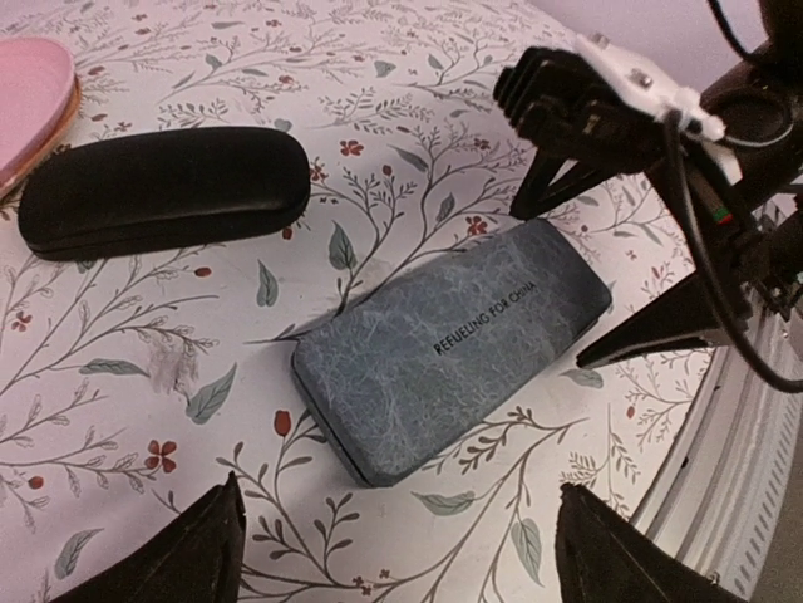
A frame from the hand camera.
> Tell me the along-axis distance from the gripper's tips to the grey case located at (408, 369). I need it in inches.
2.8
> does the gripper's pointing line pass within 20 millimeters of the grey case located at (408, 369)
Yes.
